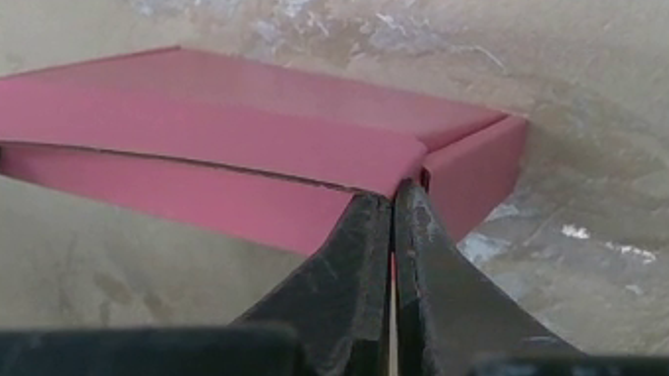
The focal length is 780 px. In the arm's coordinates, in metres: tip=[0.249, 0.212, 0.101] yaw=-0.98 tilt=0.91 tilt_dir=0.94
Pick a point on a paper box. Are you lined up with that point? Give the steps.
Paper box: at (227, 125)
Spot straight below the gripper: (466, 174)
Error right in the image ~ -0.046 m
Error up in the image ~ 0.013 m
Image right, in the arm's axes = (cos(yaw), sin(yaw)) = (cos(-0.98), sin(-0.98)) = (0.557, -0.830)
Image up, in the arm's axes = (-sin(yaw), cos(yaw)) = (0.830, 0.557)
Move = error right * image right + error up * image up = -0.046 * (0.557, -0.830) + 0.013 * (0.830, 0.557) = (-0.015, 0.045) m
Goal = tip + move = (0.249, 0.212) + (-0.015, 0.045) = (0.234, 0.257) m
Length of the move = sqrt((-0.015)**2 + 0.045**2) = 0.047 m
Lined up (within 0.02 m)? 0.047 >= 0.02, so no
